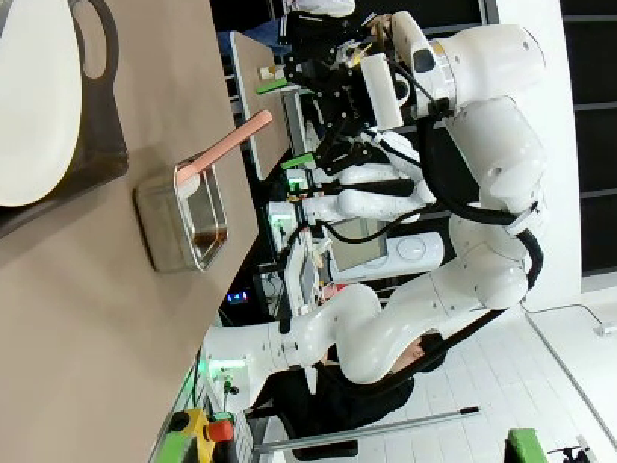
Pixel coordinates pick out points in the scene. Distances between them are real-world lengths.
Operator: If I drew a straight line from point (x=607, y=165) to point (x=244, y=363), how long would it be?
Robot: 181.6 inches
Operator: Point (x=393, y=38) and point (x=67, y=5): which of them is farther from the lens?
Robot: point (x=393, y=38)
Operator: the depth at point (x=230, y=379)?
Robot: 44.4 inches
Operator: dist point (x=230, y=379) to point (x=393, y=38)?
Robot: 31.6 inches
